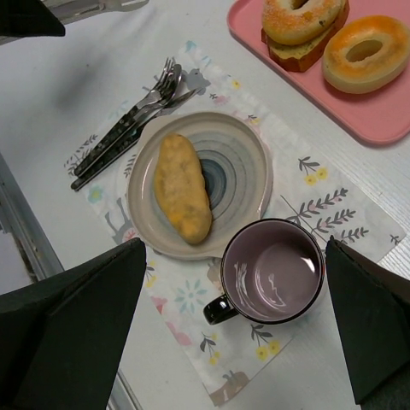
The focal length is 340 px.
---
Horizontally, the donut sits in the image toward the right.
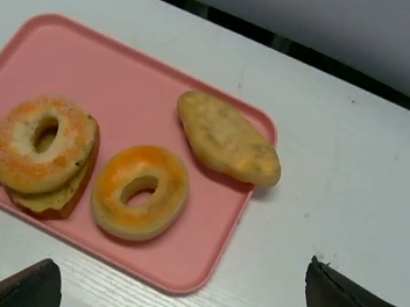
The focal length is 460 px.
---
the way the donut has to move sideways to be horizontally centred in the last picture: right.
